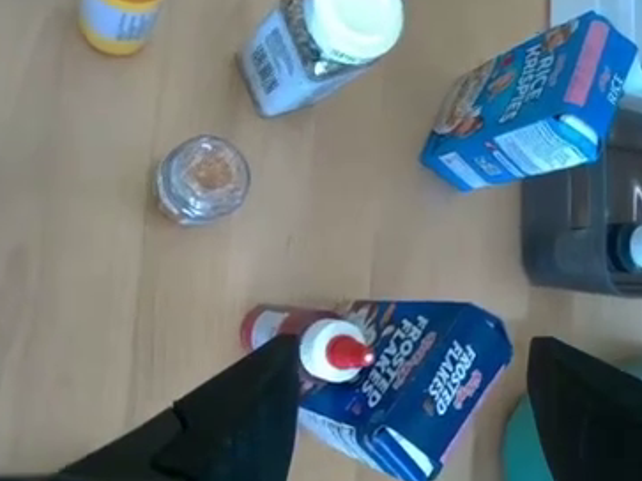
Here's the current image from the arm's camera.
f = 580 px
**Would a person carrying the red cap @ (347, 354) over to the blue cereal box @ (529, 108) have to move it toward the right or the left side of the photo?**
right

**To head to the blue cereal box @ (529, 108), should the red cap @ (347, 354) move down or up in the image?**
up

